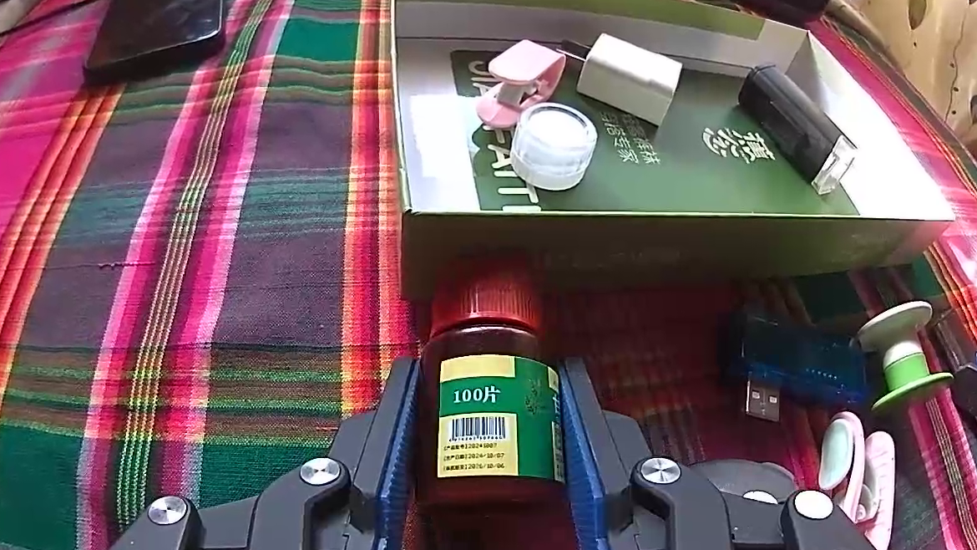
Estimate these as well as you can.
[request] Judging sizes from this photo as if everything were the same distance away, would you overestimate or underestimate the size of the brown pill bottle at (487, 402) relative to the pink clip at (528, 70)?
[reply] overestimate
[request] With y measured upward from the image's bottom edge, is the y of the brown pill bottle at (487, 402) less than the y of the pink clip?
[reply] yes
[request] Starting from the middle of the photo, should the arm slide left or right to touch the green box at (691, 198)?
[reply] right
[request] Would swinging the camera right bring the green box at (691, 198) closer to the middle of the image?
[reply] yes
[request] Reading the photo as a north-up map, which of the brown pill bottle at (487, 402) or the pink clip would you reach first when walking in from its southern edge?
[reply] the brown pill bottle
